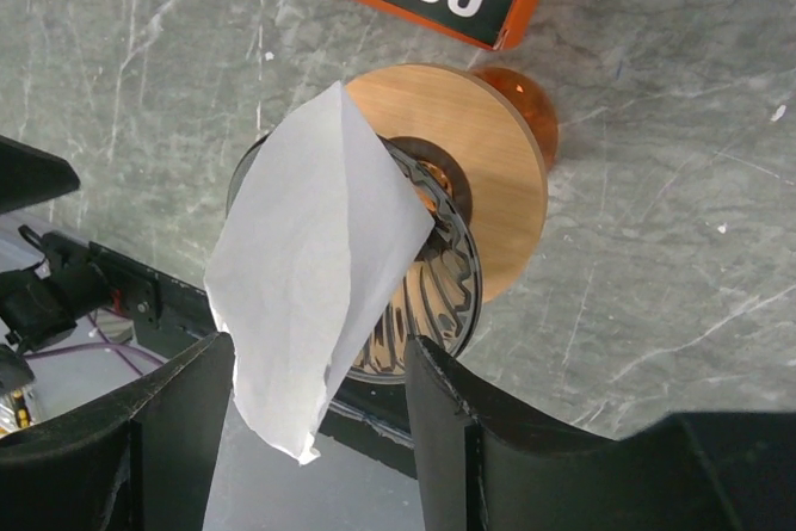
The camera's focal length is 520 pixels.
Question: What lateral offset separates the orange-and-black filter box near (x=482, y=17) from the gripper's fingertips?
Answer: Estimate: 0.08 m to the right.

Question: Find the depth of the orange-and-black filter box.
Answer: 0.27 m or so.

